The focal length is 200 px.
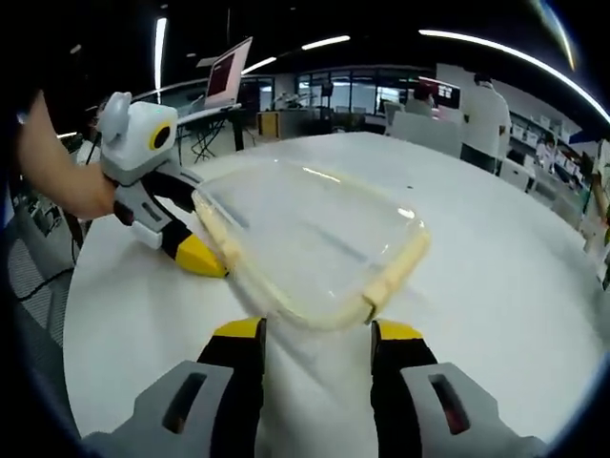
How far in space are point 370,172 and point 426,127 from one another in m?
0.919

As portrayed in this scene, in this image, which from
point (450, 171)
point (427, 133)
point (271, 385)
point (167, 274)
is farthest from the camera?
point (427, 133)

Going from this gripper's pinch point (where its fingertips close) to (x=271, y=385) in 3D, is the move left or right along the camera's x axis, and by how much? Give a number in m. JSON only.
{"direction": "left", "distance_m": 0.037}

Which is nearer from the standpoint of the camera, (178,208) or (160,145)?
(160,145)

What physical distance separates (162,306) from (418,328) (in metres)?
0.214

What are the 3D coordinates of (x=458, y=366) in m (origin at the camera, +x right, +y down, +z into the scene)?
(0.106, 0.098, 0.092)

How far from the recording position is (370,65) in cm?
386.1

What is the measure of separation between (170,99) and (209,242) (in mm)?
6343

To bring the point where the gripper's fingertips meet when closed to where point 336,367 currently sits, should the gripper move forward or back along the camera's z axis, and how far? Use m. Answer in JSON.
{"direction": "back", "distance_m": 0.020}

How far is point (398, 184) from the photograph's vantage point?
350mm

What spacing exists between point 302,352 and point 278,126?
16.705 ft

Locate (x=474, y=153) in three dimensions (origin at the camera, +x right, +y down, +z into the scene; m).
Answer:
(1.659, -0.810, 1.461)

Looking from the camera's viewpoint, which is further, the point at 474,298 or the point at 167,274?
the point at 167,274

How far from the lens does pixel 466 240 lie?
0.211m

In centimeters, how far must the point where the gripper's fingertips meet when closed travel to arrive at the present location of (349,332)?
2.1

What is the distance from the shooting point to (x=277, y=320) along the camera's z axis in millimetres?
136

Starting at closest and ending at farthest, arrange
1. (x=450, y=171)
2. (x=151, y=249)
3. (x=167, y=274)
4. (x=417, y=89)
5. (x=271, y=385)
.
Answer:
1. (x=271, y=385)
2. (x=167, y=274)
3. (x=151, y=249)
4. (x=450, y=171)
5. (x=417, y=89)

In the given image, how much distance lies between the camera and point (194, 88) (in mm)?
3850

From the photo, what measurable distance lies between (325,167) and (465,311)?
1.196 feet

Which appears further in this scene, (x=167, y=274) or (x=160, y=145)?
(x=167, y=274)

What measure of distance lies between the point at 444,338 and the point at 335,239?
0.453ft

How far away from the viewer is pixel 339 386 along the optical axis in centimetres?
9.7

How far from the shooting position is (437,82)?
1.842 metres

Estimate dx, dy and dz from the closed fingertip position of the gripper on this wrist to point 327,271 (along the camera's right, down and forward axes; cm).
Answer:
(0.1, -2.2, 3.9)

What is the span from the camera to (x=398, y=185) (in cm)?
34.3

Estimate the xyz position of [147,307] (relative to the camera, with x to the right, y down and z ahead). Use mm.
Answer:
(-151, 69, 129)

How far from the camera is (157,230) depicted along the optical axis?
13.1 centimetres
